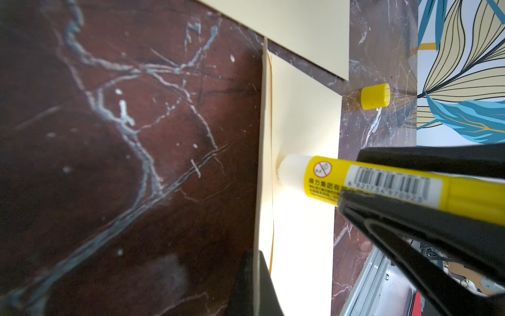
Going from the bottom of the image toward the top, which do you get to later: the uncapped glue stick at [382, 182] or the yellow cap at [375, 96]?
The yellow cap
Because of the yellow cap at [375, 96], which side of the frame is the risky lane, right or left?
Right
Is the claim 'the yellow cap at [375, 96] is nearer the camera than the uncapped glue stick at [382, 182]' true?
No
